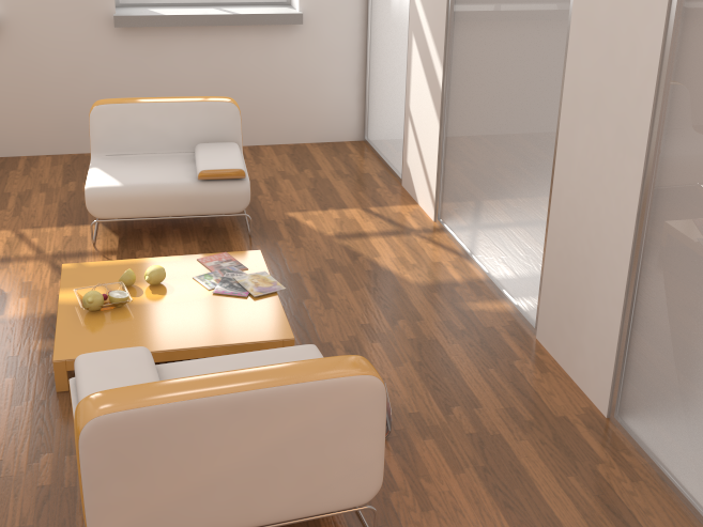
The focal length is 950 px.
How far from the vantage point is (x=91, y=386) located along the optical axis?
3.17 m

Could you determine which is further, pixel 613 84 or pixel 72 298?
pixel 72 298

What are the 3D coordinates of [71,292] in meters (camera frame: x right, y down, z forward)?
(-1.31, 0.14, 4.46)

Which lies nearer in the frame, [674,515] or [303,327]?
[674,515]

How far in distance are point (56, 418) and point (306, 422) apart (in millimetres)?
1394

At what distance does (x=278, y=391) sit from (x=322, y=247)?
2.71 metres

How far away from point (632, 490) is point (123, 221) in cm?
349

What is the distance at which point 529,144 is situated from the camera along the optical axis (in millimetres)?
4424

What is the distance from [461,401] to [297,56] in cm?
387

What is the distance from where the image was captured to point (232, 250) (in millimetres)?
5356

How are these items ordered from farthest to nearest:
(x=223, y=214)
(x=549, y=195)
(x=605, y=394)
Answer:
(x=223, y=214) → (x=549, y=195) → (x=605, y=394)

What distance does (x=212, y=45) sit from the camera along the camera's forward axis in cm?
688

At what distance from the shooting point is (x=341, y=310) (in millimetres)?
4689

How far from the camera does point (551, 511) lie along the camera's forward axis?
10.8ft

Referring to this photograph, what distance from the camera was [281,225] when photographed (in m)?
5.74

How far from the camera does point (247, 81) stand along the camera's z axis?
23.1 feet

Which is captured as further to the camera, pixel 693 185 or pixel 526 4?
pixel 526 4

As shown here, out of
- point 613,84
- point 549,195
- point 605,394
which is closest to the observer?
point 613,84

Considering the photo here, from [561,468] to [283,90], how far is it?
4360 millimetres

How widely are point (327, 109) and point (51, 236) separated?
102 inches

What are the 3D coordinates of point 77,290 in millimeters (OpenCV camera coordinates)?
(-1264, 123, 4390)

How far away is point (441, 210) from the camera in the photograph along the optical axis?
5.75 m

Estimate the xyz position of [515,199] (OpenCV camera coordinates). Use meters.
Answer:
(0.80, -0.31, 4.63)
